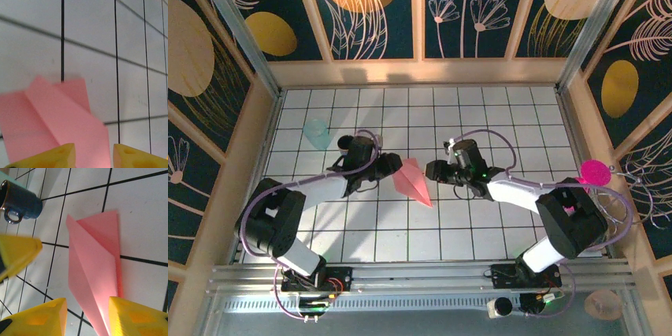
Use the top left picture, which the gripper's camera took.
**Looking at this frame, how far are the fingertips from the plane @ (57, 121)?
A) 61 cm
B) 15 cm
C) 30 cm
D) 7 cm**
D

